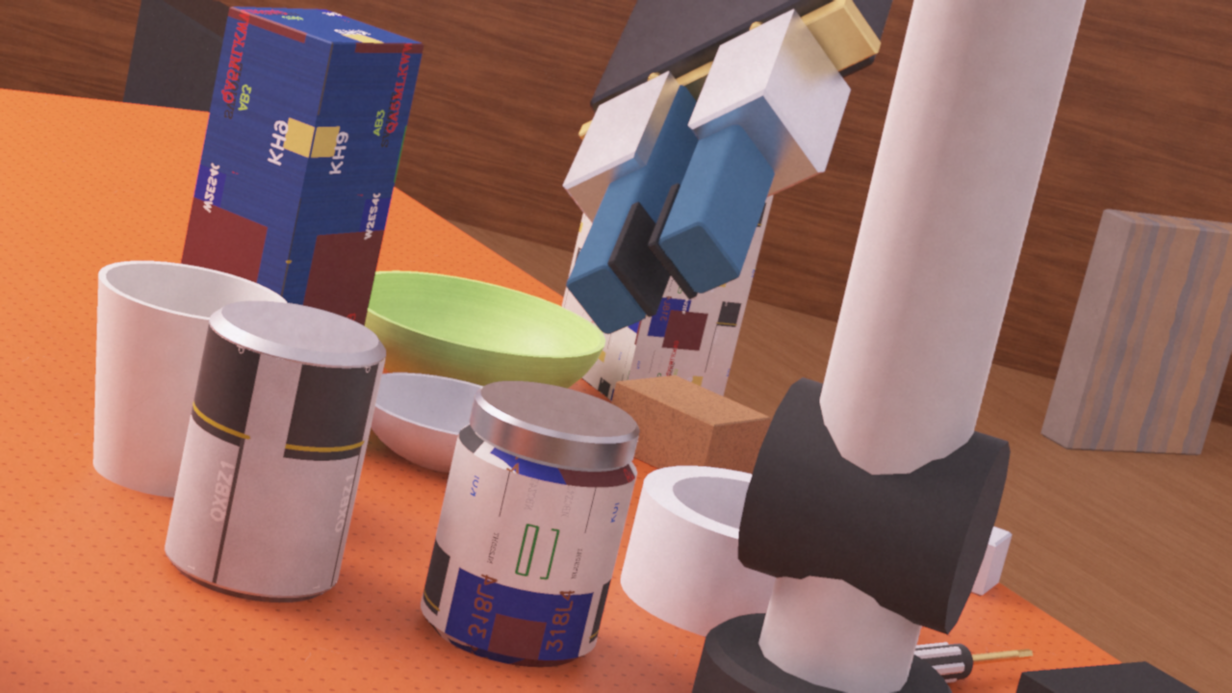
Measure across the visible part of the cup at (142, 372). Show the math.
True span ≈ 10.4 cm
Edges: (93, 459), (203, 268)
Apparent span = √((203 − 93)² + (459 − 268)²) = 220 px
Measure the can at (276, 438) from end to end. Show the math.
True span ≈ 12.5 cm
Edges: (245, 598), (303, 306)
Apparent span = √((303 − 245)² + (598 − 306)²) = 298 px
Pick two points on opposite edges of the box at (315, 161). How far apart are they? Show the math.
True span ≈ 9.5 cm
Edges: (205, 138), (395, 178)
Apparent span = √((395 − 205)² + (178 − 138)²) = 194 px
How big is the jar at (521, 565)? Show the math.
True span ≈ 11.9 cm
Edges: (499, 661), (563, 387)
Apparent span = √((563 − 499)² + (661 − 387)²) = 281 px
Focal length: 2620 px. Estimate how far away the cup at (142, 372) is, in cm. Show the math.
Distance from the camera = focal length × true span ÷ apparent span = 2620 × 10.4 ÷ 220 = 123.9 cm
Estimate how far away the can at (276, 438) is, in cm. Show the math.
Distance from the camera = focal length × true span ÷ apparent span = 2620 × 12.5 ÷ 298 = 109.9 cm
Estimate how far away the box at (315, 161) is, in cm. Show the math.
Distance from the camera = focal length × true span ÷ apparent span = 2620 × 9.5 ÷ 194 = 128.3 cm
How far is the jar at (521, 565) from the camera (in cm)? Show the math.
Distance from the camera = focal length × true span ÷ apparent span = 2620 × 11.9 ÷ 281 = 111.0 cm
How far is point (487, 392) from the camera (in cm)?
108.1
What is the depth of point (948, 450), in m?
1.012
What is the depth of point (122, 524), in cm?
113.0
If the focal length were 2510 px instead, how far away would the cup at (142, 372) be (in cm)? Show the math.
Distance from the camera = focal length × true span ÷ apparent span = 2510 × 10.4 ÷ 220 = 118.7 cm
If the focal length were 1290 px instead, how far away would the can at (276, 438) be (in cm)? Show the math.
Distance from the camera = focal length × true span ÷ apparent span = 1290 × 12.5 ÷ 298 = 54.1 cm
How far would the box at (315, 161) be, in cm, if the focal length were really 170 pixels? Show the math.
Distance from the camera = focal length × true span ÷ apparent span = 170 × 9.5 ÷ 194 = 8.3 cm
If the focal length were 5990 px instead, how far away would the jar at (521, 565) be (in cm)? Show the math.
Distance from the camera = focal length × true span ÷ apparent span = 5990 × 11.9 ÷ 281 = 253.7 cm
